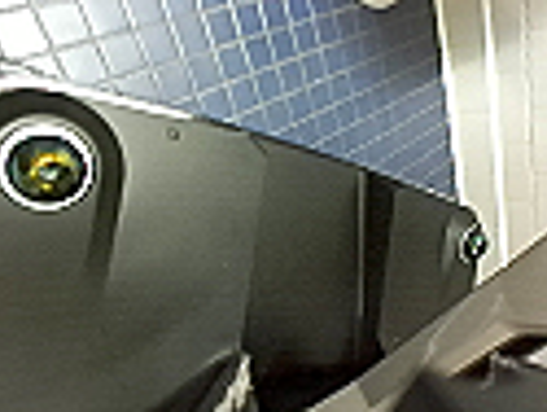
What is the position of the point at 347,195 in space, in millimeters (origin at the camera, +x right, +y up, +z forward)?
(93, 13, 487)

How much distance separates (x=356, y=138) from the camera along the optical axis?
798 mm

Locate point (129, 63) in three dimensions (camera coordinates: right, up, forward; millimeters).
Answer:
(-192, 190, 538)

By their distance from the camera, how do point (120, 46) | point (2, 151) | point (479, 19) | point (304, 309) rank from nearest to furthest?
point (2, 151) < point (304, 309) < point (120, 46) < point (479, 19)

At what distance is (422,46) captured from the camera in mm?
873

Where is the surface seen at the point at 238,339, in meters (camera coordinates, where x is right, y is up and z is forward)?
(-0.031, -0.118, 0.344)

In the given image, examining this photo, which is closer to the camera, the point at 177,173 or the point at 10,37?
the point at 177,173

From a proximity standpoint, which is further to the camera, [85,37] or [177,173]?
[85,37]

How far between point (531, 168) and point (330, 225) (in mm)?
675

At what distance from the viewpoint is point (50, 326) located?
264 millimetres

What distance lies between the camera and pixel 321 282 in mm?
446

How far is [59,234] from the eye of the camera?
0.266m

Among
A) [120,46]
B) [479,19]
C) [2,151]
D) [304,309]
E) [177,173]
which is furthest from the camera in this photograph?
[479,19]

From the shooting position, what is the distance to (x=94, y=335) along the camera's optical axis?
0.914 ft

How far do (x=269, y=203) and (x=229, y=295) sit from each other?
0.114 meters

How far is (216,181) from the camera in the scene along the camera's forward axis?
1.091 feet

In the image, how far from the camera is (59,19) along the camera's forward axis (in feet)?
1.611

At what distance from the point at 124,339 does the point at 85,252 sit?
7.1 cm

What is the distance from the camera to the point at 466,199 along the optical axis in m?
1.040

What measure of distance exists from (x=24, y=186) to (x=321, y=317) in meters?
0.316

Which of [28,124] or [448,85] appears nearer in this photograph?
[28,124]

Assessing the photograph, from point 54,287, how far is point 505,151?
965 mm

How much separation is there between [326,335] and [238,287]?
15.7 cm
